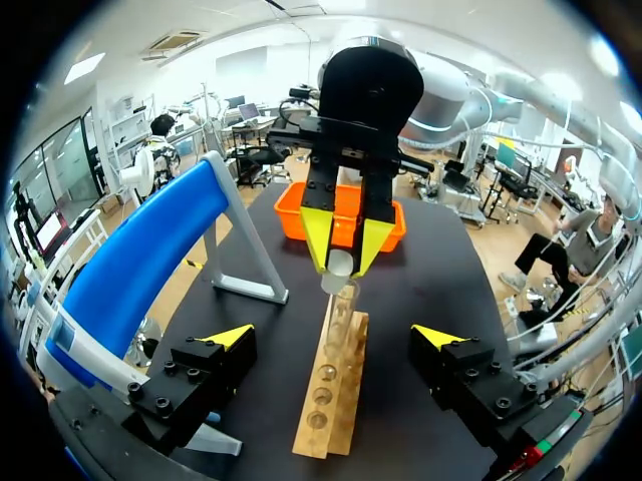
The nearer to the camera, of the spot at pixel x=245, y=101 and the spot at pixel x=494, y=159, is the spot at pixel x=494, y=159.
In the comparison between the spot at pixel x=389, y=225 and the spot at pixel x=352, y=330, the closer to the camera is the spot at pixel x=389, y=225.
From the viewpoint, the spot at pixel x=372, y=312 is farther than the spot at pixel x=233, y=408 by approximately 0.146 m.
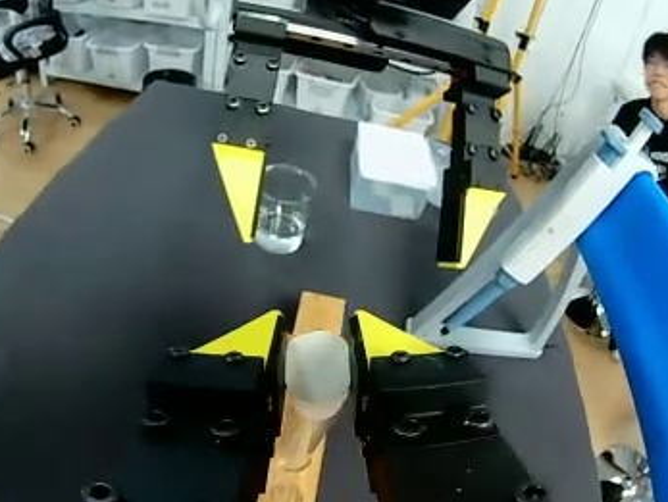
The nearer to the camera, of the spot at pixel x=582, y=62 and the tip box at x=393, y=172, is the tip box at x=393, y=172.
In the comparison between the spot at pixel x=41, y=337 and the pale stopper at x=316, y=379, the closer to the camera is the pale stopper at x=316, y=379.
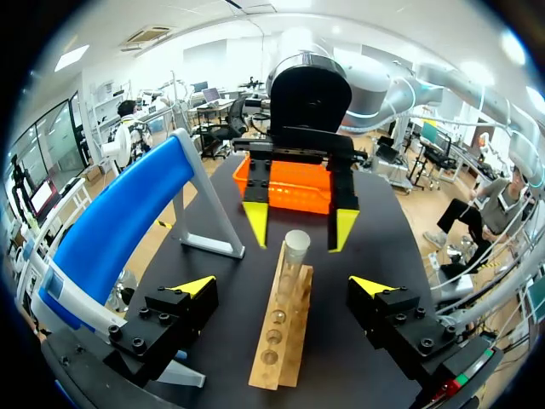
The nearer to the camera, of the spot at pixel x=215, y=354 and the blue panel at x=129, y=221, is the blue panel at x=129, y=221.
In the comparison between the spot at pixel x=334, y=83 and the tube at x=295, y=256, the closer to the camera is the spot at pixel x=334, y=83.
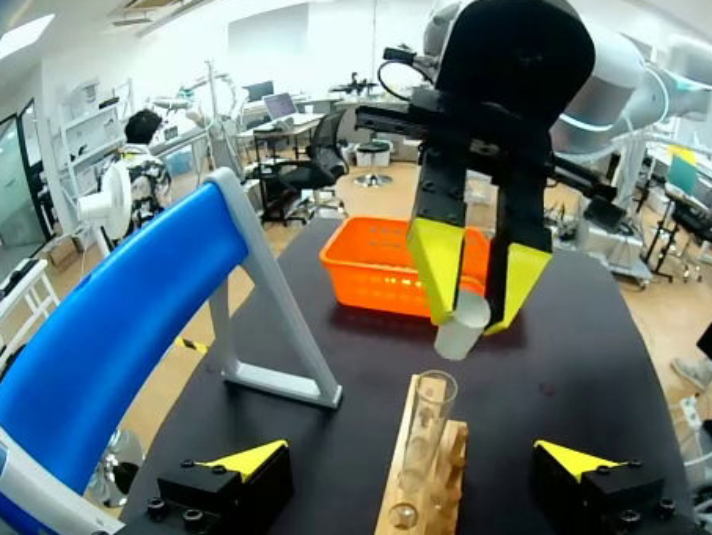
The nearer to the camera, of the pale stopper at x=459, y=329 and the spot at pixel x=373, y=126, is the pale stopper at x=459, y=329.
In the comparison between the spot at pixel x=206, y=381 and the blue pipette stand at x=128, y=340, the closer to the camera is the blue pipette stand at x=128, y=340.
